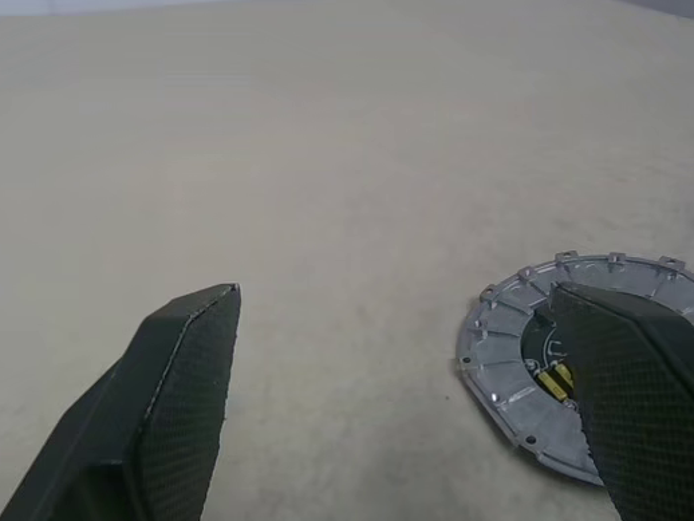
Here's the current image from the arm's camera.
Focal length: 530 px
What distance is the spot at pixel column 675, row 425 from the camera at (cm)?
6.5 centimetres
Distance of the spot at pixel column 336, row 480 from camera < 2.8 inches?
no
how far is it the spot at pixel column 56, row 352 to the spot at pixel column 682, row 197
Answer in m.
0.297 metres
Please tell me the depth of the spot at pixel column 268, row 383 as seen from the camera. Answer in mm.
173 millimetres
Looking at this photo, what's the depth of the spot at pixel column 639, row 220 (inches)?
10.1 inches
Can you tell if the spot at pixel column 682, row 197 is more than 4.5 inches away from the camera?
yes
